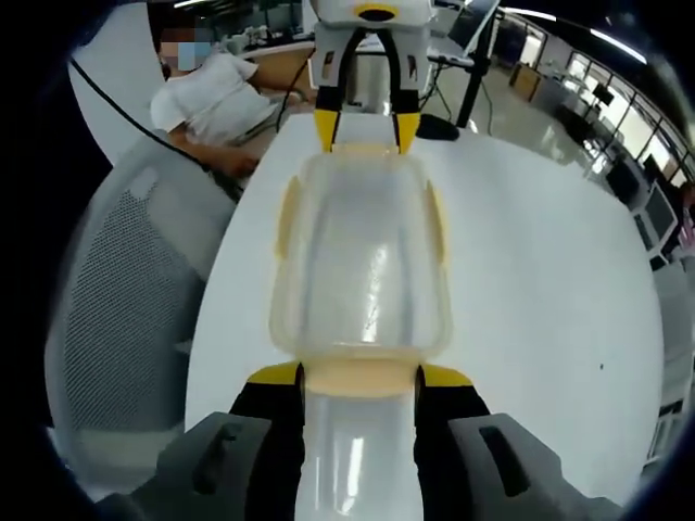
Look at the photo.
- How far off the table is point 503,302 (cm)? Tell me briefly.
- Measured up from the table, point 503,302 is at 0.0 centimeters.
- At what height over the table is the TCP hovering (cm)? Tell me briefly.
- The tool tip's height over the table is 8.8 centimeters.
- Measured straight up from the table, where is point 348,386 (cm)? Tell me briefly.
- Measured up from the table, point 348,386 is at 9.9 centimeters.
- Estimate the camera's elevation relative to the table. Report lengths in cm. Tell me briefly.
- The lens's height over the table is 22.7 centimeters.
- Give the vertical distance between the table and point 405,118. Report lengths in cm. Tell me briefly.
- Measured up from the table, point 405,118 is at 13.4 centimeters.
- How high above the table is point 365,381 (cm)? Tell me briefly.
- Point 365,381 is 10.1 centimeters above the table.
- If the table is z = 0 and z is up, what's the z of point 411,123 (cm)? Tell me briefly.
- Measured up from the table, point 411,123 is at 12.9 centimeters.
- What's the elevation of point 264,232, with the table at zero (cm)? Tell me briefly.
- Point 264,232 is 0.0 centimeters above the table.
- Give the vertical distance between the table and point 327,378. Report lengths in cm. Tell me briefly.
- Measured up from the table, point 327,378 is at 10.1 centimeters.
